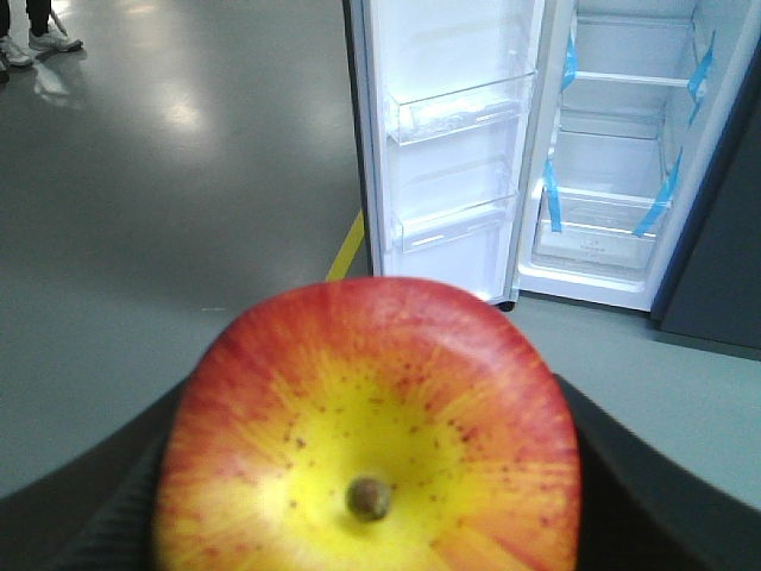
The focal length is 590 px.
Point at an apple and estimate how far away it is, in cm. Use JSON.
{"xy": [371, 422], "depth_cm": 8.6}
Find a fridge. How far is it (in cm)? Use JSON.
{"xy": [538, 137], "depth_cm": 127.6}
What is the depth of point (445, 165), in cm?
121.0
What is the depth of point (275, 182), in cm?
216.2
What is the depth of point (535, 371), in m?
0.09
